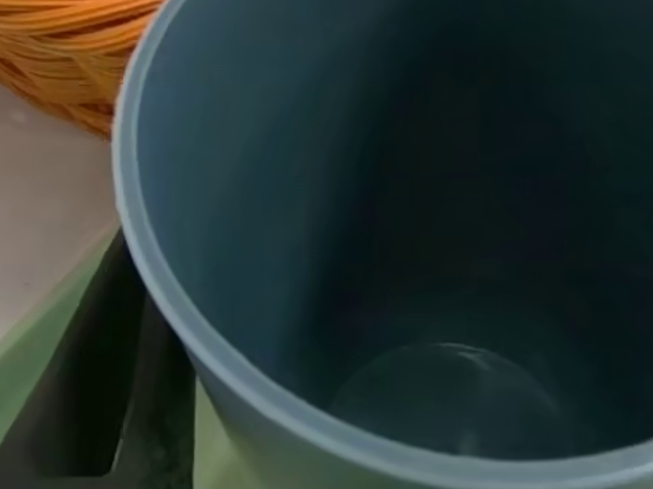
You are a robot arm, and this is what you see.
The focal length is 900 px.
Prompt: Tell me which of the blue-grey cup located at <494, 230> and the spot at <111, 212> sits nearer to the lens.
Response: the blue-grey cup located at <494, 230>

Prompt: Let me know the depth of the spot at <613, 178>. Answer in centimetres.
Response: 12.4 centimetres

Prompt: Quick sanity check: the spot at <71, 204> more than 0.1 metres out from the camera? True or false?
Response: true

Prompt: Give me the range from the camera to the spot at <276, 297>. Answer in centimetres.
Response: 14.1 centimetres

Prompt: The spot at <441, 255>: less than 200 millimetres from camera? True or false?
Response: true

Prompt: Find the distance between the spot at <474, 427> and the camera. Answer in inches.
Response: 6.5 inches

